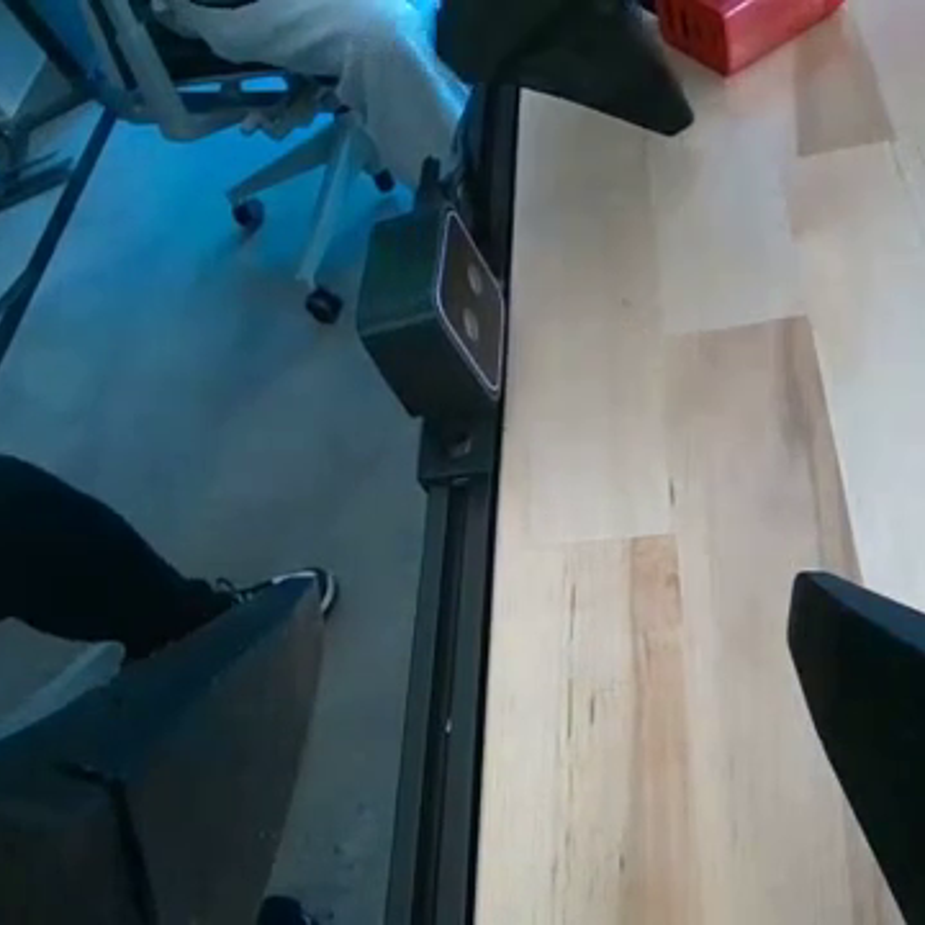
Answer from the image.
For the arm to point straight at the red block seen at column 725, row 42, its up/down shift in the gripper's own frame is 3.7 in up.
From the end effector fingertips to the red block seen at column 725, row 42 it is 11.0 in.
